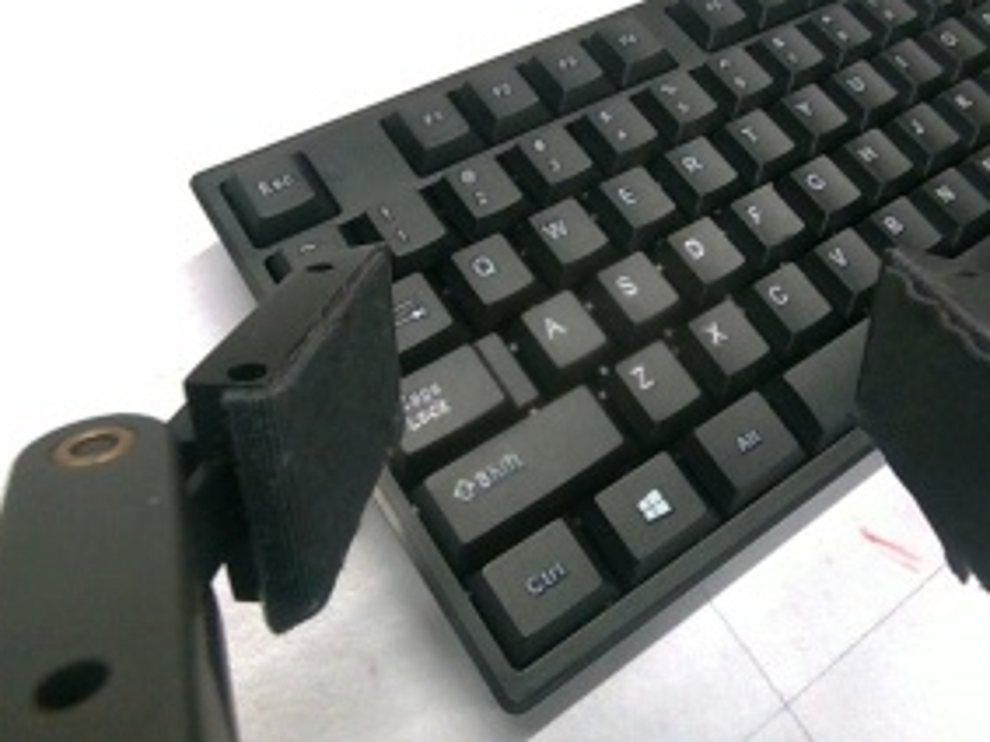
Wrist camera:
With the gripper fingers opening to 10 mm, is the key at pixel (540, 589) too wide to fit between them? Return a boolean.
True
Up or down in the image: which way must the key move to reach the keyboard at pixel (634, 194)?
Up.
